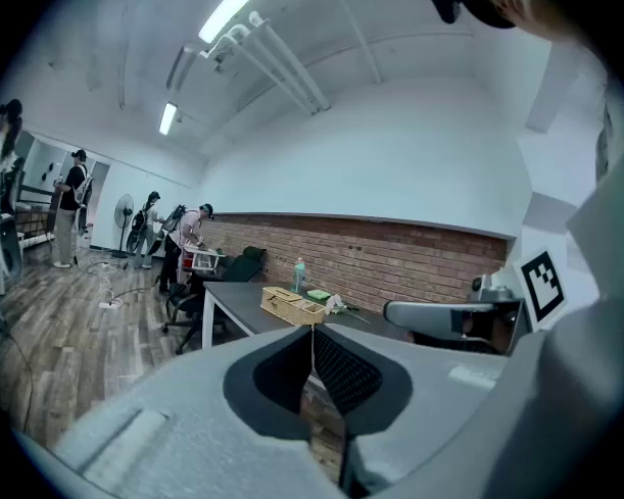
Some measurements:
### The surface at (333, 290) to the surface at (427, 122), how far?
1.62 metres.

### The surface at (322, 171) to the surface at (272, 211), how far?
0.69 metres.

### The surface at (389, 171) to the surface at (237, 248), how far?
2.15 metres.

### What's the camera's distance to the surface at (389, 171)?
1.01 metres.

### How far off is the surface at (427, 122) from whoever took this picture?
0.85 metres.

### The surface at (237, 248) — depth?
2.20 metres.

